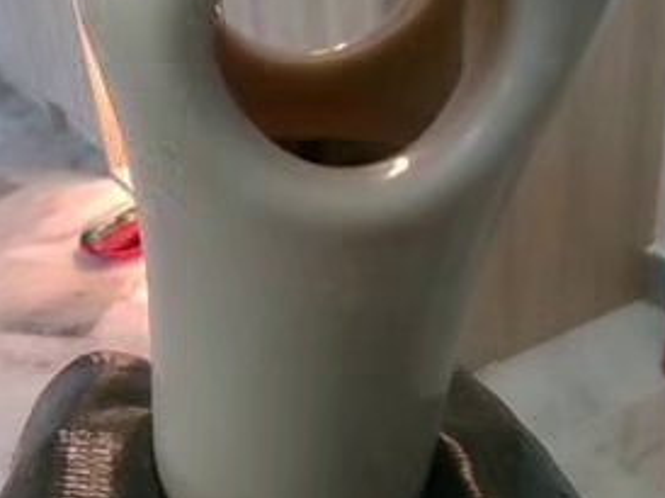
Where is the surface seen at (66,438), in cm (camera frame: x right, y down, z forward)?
(-1.9, 1.4, 7.0)

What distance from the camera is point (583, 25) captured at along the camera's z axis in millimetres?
64

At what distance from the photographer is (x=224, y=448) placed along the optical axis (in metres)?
0.07

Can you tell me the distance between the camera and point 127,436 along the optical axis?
0.229ft

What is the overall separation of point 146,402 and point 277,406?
0.57 inches

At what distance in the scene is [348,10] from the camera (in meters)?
1.11

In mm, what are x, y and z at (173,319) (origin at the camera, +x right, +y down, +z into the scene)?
(-10, 5, 63)

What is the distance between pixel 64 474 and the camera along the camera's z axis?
6.6 cm

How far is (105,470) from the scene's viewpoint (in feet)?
0.22

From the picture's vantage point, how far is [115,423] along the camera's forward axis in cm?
7.1

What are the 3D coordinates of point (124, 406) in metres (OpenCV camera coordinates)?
(-0.015, 0.012, 0.072)

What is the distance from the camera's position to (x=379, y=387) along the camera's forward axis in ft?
0.21

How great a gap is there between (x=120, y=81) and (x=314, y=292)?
0.67 inches

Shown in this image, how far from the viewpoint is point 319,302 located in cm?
5.9
